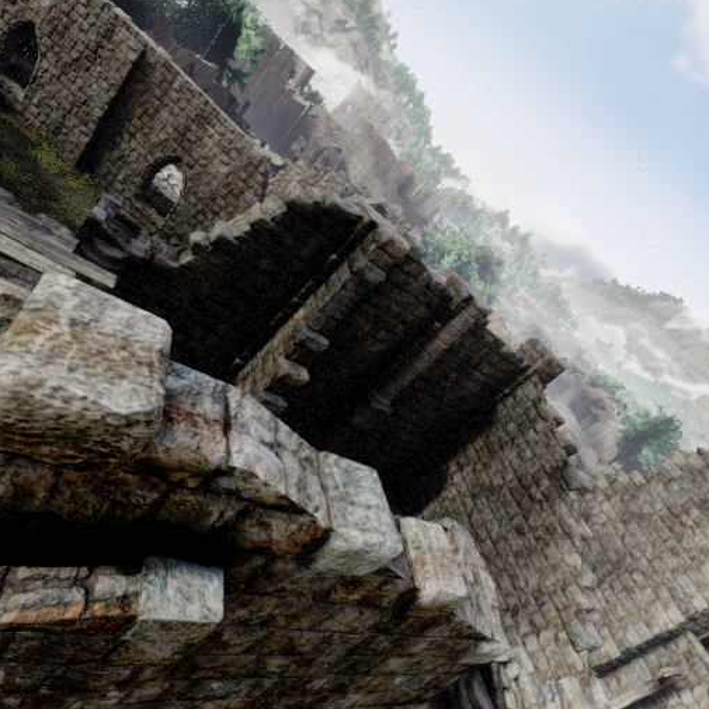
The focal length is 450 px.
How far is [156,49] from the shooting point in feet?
62.0

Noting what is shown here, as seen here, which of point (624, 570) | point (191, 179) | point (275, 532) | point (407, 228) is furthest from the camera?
point (407, 228)

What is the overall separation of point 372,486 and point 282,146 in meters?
82.6

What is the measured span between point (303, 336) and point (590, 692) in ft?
39.1

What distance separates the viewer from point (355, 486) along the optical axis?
3.54 meters

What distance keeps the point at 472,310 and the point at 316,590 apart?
11651mm

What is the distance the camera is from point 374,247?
11249 millimetres

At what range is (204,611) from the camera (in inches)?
101

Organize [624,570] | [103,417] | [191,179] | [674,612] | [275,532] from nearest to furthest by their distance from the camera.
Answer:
1. [103,417]
2. [275,532]
3. [674,612]
4. [624,570]
5. [191,179]

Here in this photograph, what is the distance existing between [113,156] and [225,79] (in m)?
25.9

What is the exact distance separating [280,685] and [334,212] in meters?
9.61

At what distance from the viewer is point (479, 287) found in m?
59.4

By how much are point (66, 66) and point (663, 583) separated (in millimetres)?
31399

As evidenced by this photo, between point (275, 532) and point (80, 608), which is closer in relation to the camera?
point (80, 608)

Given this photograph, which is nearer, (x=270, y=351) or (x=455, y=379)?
(x=270, y=351)

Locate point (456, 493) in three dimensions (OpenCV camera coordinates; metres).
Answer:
(3.98, 5.27, 17.32)

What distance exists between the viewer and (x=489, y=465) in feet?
55.0

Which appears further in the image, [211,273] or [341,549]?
[211,273]

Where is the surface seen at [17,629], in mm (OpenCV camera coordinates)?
(-1523, 1244, 2214)

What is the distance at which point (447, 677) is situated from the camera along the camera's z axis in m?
6.26

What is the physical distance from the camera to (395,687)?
593 centimetres

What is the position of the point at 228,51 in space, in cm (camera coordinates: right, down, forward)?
(-1155, -2810, 4070)

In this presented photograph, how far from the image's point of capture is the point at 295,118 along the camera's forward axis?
73.7 metres
